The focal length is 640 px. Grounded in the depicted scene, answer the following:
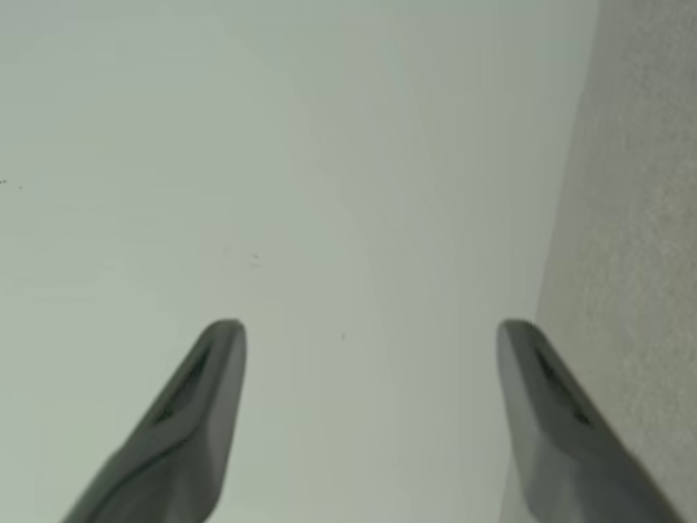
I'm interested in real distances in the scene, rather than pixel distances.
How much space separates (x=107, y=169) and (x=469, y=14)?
0.36 metres

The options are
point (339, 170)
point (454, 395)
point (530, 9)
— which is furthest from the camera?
point (454, 395)

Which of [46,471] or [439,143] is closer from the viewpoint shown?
[439,143]

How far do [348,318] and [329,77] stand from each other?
0.27 metres

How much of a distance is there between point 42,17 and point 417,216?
378mm

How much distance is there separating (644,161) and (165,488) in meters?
0.26

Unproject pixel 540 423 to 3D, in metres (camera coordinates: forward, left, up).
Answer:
(0.084, -0.026, -0.022)

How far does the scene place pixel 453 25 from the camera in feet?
1.78

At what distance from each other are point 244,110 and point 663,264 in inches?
16.67

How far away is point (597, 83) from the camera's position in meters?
0.34

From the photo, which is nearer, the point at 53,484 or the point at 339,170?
the point at 339,170

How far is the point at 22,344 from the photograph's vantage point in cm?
74.2

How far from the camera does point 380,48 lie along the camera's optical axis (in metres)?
0.56

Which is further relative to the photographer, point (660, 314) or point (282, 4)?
point (282, 4)

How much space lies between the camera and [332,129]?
1.948 ft

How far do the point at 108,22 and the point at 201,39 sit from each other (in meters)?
0.08

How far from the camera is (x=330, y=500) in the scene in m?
0.88

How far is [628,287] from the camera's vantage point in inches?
11.41

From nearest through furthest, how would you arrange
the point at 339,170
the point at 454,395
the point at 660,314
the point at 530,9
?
the point at 660,314
the point at 530,9
the point at 339,170
the point at 454,395

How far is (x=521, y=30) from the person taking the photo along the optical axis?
0.54 meters

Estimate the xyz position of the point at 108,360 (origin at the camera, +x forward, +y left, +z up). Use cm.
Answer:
(75.0, 28.6, -11.7)

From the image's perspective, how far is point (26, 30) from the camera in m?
0.56

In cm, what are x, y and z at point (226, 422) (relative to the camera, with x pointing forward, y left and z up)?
(9.4, 1.8, -2.4)
